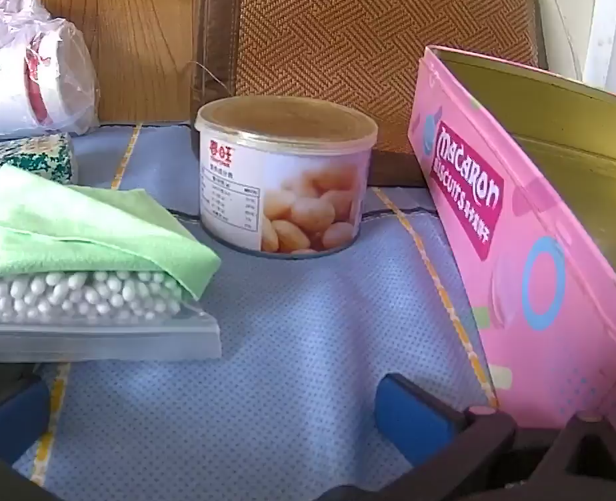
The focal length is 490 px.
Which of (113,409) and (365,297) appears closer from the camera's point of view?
(113,409)

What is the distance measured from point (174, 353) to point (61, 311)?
0.135 feet

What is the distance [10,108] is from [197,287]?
10.14 inches

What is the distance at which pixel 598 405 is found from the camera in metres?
0.11

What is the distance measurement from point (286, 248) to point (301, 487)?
0.386 feet

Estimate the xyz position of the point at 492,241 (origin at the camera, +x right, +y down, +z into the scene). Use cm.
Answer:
(7.7, -0.4, 19.8)

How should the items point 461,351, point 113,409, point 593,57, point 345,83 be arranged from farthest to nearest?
1. point 593,57
2. point 345,83
3. point 461,351
4. point 113,409

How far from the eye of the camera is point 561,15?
20.32 inches

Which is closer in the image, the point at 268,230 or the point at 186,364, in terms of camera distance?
the point at 186,364

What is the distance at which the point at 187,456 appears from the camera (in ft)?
0.45

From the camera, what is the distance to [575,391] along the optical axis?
0.406 ft

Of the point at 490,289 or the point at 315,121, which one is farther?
the point at 315,121

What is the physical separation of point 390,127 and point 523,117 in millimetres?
130

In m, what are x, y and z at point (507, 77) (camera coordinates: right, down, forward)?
(0.161, -0.134, 0.357)

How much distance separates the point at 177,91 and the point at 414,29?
23.5 cm

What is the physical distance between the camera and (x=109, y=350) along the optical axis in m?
0.15

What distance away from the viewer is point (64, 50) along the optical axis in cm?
31.6

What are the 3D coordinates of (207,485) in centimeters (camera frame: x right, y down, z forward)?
(-2.6, 6.6, 12.8)

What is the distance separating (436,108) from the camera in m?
0.29

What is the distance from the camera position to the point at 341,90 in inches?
17.39

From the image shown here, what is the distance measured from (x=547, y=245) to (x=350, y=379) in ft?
0.27

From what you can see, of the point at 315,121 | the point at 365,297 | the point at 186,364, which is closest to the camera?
the point at 186,364

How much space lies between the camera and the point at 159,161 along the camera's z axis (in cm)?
31.9
